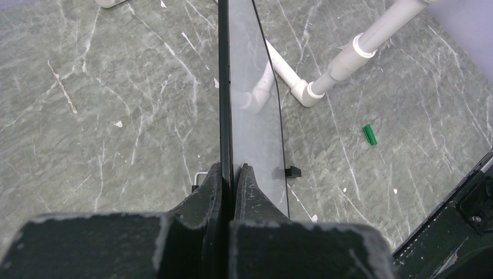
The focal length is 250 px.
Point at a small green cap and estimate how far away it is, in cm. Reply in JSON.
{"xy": [370, 134], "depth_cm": 48.3}
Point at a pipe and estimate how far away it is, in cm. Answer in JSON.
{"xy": [348, 63], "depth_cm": 34.5}
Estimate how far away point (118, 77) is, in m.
0.419
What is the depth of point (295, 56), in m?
0.510
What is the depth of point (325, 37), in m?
0.542
